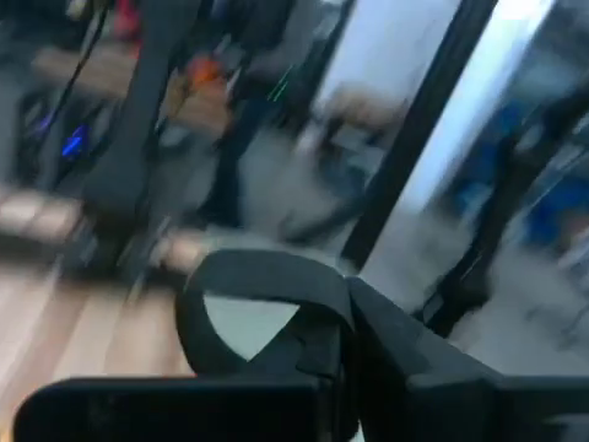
* **Euclidean the point at (x=95, y=332)–the point at (x=366, y=71) (m):** 4.13
* **measured depth of the point at (x=177, y=186) (m):** 2.66
* **depth at the point at (x=545, y=76) (m):** 4.25
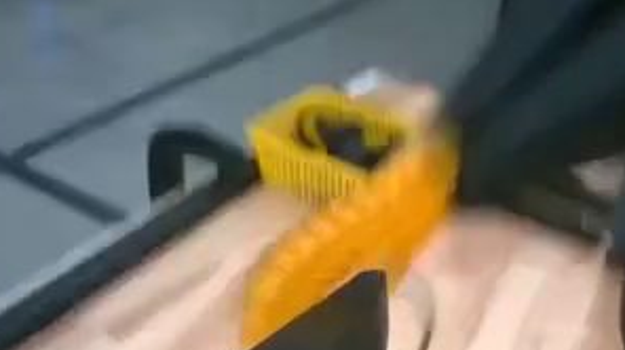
* **Euclidean the point at (x=324, y=72)–the point at (x=159, y=76) (m):** 0.62
* **measured depth of the point at (x=66, y=163) (m):** 2.20
* **depth at the point at (x=421, y=317) (m):** 0.50
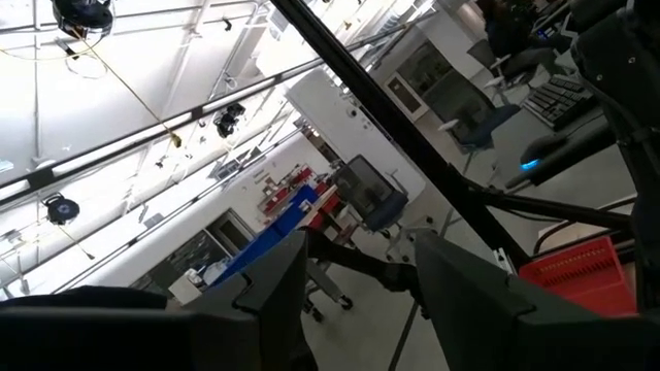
* **Euclidean the point at (x=401, y=113)–the point at (x=42, y=267) (m):** 5.38
* **measured depth of the point at (x=88, y=78) (m):** 2.76
* **depth at the point at (x=267, y=298) (m):** 0.06
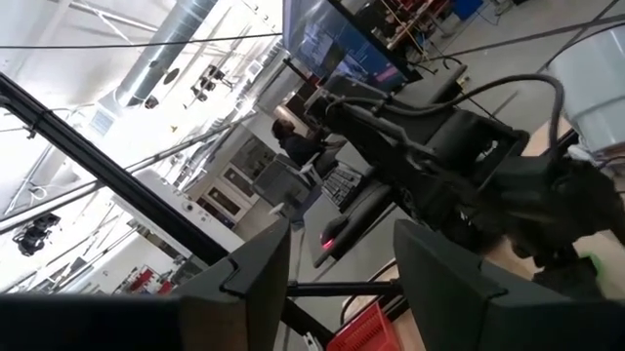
* **Euclidean the point at (x=47, y=25)–the point at (x=130, y=84) (m):** 0.97
* **measured depth of the point at (x=468, y=258) (m):** 0.07
* **depth at the point at (x=47, y=25) (m):** 2.37
